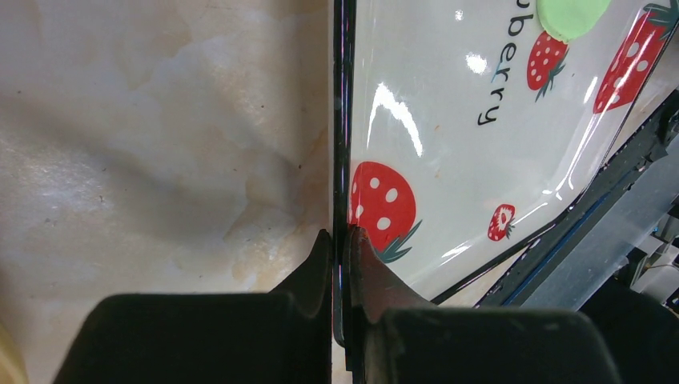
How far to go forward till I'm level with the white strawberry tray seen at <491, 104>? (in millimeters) 65 mm
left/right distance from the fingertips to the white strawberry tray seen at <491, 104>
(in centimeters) 7.4 cm right
